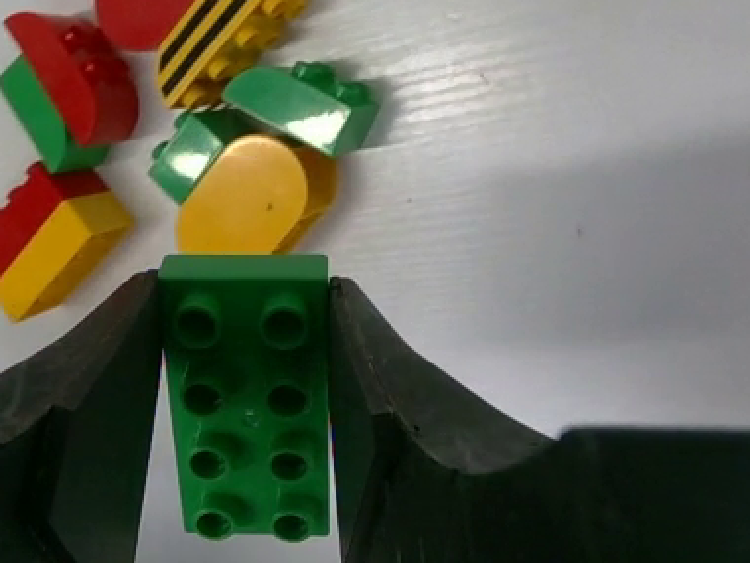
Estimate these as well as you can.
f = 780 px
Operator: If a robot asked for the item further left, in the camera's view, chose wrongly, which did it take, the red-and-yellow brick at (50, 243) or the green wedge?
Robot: The green wedge
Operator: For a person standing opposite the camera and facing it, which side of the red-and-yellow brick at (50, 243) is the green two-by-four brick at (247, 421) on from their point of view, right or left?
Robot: Left
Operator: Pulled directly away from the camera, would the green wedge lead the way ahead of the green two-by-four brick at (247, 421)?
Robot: Yes
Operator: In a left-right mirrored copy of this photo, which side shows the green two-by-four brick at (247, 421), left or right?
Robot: Right
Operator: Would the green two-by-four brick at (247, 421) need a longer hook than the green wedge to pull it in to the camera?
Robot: No
